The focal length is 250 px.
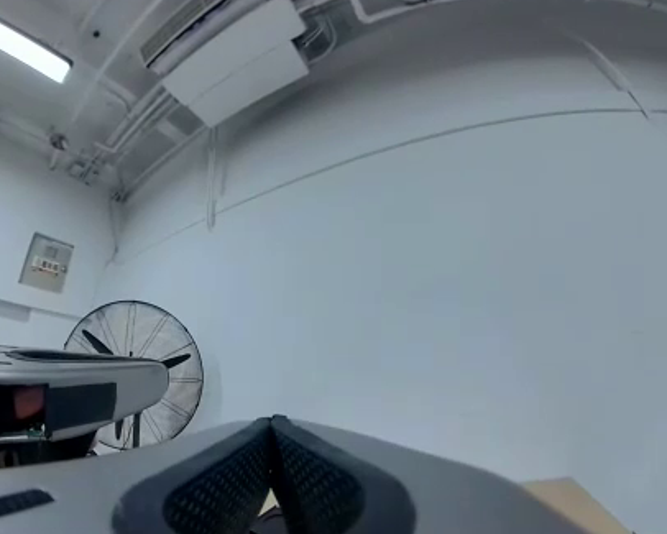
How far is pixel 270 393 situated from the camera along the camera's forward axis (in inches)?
37.21

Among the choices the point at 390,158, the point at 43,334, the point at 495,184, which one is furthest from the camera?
the point at 43,334

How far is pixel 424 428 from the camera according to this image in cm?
71.8

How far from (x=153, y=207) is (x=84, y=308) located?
4.183 feet

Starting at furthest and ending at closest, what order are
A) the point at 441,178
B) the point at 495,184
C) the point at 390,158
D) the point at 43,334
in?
the point at 43,334 → the point at 390,158 → the point at 441,178 → the point at 495,184

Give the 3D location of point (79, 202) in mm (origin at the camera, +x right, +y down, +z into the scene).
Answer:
(-2608, -793, 1775)

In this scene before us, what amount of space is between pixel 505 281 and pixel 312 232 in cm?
78.9

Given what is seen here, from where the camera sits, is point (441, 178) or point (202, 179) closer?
point (441, 178)

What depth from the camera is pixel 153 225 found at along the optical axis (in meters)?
1.841

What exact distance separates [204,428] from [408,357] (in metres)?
1.045

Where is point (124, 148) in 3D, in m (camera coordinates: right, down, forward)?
(-1.892, -1.209, 1.744)

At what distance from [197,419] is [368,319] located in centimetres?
102.1

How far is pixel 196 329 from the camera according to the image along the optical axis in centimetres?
122.7

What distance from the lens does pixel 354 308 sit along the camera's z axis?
0.958 m

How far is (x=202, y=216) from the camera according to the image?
155.6 cm

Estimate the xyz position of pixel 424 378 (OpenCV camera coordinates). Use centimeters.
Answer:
(31.4, 35.9, 78.0)

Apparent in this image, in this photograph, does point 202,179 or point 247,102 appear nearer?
point 247,102

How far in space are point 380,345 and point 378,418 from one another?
25.2cm

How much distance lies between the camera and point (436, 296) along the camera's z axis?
86.6cm

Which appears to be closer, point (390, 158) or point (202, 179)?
point (390, 158)

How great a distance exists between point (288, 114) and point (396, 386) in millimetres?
1742

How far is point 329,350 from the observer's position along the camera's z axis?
0.930 meters

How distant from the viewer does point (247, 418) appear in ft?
3.072
